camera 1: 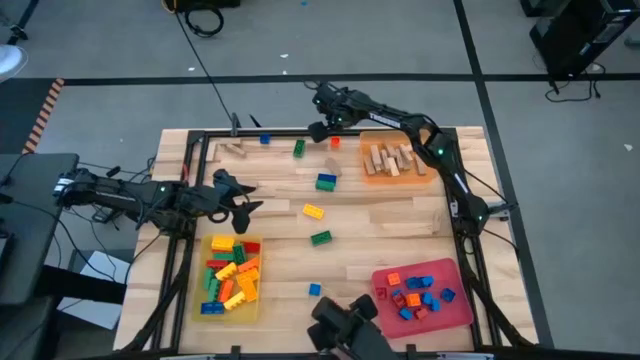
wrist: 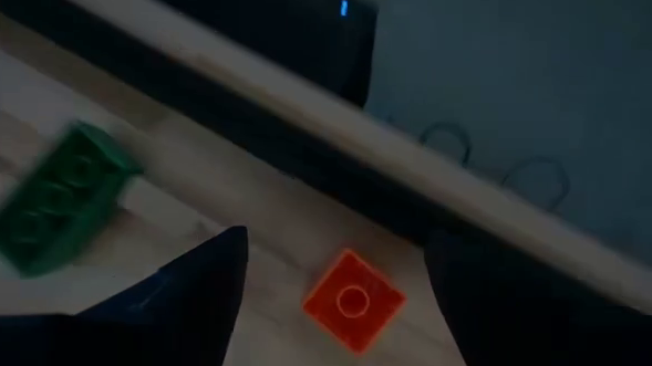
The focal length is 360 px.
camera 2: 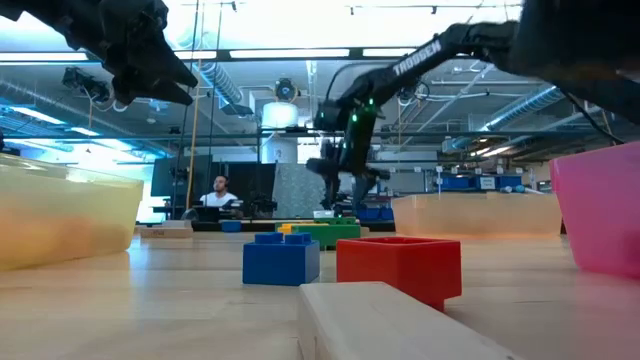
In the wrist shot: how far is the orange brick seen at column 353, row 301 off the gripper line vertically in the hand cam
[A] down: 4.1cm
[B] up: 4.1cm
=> [A] down: 4.1cm
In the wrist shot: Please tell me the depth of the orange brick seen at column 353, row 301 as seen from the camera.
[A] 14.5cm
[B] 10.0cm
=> [A] 14.5cm
